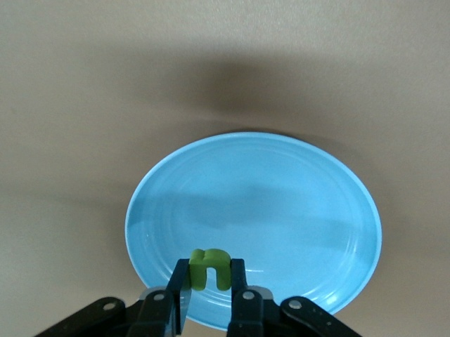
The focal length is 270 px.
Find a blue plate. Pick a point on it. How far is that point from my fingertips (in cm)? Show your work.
Where the fingertips would meet: pixel (210, 274), depth: about 16.4 cm
Blue plate: pixel (266, 198), depth: about 21.7 cm
Forward = object depth - fingertip depth = 21.7 - 16.4 = 5.3 cm
Right of the fingertips: about 4.1 cm
Down from the fingertips: about -4.1 cm
Total distance = sqrt(forward^2 + right^2 + down^2) = sqrt(5.3^2 + 4.1^2 + (-4.1)^2) = 7.9 cm
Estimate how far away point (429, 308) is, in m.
0.258
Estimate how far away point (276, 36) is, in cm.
17.1
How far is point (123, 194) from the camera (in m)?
0.231
